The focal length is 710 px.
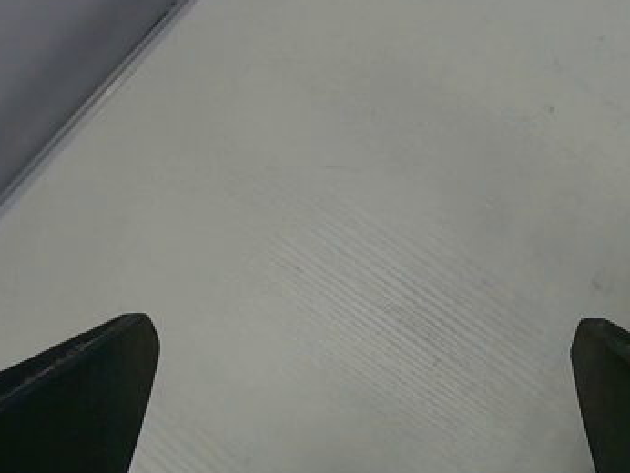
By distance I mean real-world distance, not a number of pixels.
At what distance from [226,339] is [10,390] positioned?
26.0cm

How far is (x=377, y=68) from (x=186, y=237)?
138mm

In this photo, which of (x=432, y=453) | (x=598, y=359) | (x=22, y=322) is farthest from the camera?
(x=22, y=322)

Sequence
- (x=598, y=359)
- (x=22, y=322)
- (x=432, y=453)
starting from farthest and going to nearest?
1. (x=22, y=322)
2. (x=432, y=453)
3. (x=598, y=359)

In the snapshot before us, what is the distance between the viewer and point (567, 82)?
386mm

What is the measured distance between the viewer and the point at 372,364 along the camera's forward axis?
1.168 ft

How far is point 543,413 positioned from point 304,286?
137 millimetres

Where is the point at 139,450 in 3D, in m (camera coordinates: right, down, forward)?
(-0.084, 0.104, 0.353)

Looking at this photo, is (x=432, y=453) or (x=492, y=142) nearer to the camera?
(x=432, y=453)

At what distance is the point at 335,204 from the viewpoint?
0.376 metres

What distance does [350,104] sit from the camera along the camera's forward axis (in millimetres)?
389

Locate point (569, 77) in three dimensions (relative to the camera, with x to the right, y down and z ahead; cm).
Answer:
(14.2, -8.9, 38.7)

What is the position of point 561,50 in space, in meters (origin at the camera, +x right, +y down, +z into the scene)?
(0.139, -0.106, 0.391)

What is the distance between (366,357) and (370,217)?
0.073 metres

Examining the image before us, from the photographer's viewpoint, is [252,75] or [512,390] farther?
[252,75]

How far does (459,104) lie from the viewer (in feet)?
1.266

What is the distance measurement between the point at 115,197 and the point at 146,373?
0.248 m

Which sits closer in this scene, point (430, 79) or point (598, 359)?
point (598, 359)

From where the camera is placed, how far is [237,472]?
347 mm

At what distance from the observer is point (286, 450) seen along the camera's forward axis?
1.143 ft

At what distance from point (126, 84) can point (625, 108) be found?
27.4 cm

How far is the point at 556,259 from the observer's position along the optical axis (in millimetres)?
363

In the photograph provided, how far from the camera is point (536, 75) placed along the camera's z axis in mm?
387
